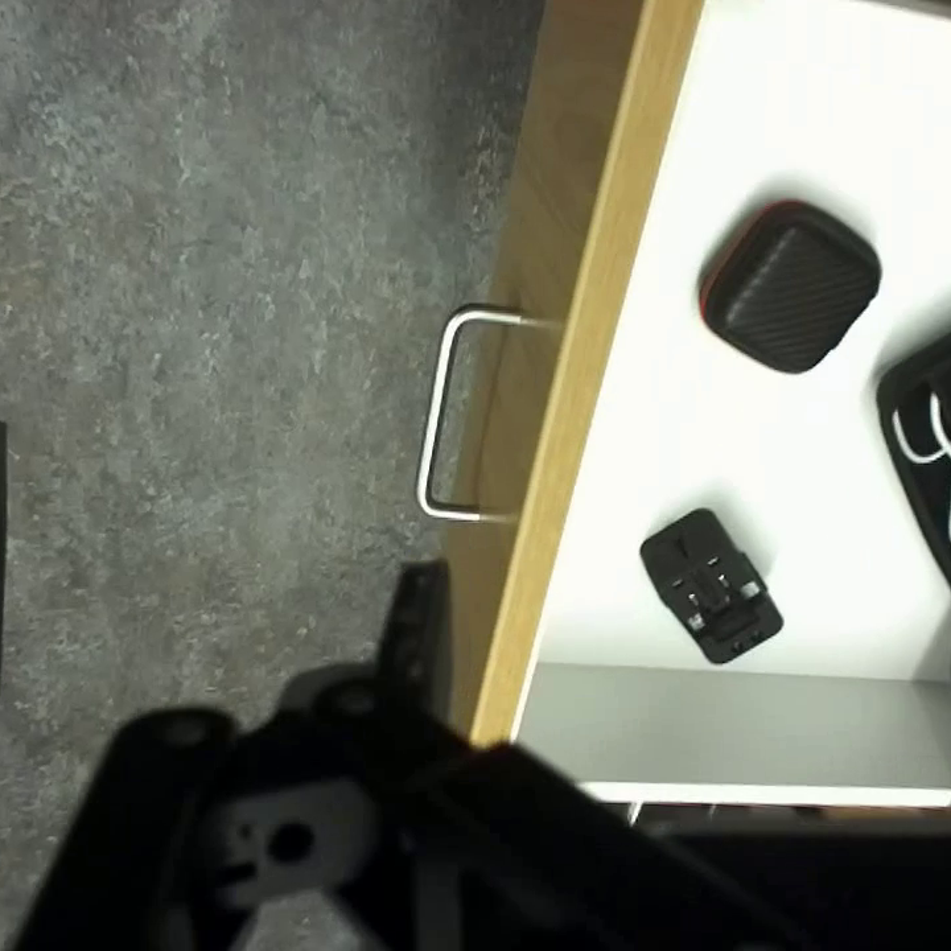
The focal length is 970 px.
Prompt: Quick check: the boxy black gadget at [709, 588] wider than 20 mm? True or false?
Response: True

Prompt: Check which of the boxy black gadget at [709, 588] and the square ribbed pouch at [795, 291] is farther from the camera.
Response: The boxy black gadget

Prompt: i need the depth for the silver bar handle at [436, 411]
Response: 436 mm

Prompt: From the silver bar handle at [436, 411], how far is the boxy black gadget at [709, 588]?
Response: 185 mm

